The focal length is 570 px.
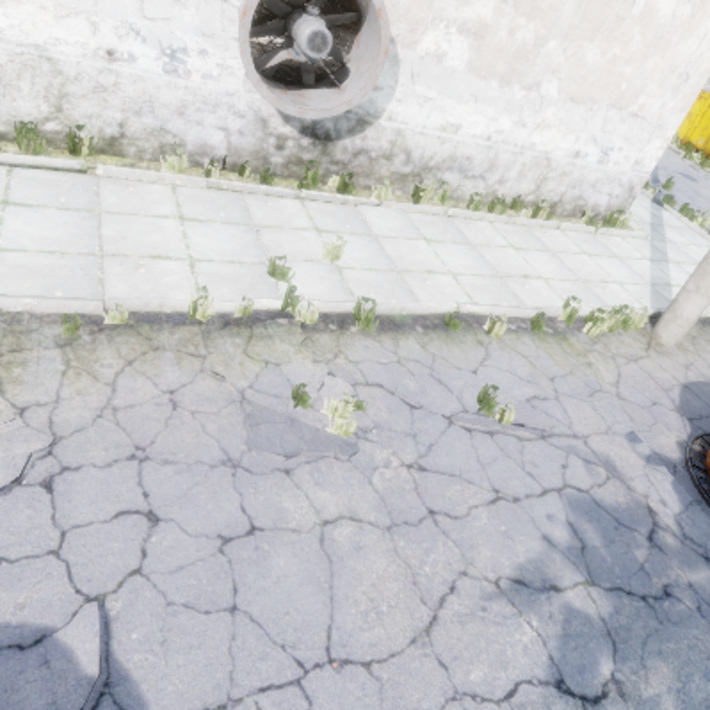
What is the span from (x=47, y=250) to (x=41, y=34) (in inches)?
122

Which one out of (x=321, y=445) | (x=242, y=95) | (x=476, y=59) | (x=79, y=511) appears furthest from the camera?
(x=476, y=59)

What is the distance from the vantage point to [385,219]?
973 cm

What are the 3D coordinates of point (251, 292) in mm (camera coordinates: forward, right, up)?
(7136, -1247, 800)

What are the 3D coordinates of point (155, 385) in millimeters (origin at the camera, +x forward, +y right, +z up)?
(5627, -1855, -254)

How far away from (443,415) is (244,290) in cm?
287

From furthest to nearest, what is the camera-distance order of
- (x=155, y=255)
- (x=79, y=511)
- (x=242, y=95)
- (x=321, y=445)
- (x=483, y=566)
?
(x=242, y=95) > (x=155, y=255) > (x=321, y=445) > (x=483, y=566) > (x=79, y=511)

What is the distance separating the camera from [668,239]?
45.4ft

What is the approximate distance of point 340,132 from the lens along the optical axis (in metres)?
9.59

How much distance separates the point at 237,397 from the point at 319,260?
293cm

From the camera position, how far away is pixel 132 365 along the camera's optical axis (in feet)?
18.8

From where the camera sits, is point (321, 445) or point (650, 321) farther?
point (650, 321)

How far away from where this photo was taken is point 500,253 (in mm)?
10122

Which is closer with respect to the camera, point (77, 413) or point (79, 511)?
point (79, 511)

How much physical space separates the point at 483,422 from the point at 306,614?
296 cm

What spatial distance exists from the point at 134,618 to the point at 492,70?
9.65 m

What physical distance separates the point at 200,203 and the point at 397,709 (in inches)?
269

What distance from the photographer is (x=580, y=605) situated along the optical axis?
5.04 m

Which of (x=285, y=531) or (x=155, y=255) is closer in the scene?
(x=285, y=531)

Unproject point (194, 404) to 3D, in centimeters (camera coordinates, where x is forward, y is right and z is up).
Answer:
(557, -148, -44)

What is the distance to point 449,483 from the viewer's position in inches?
224

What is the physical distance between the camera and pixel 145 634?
159 inches

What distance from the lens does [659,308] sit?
998 centimetres
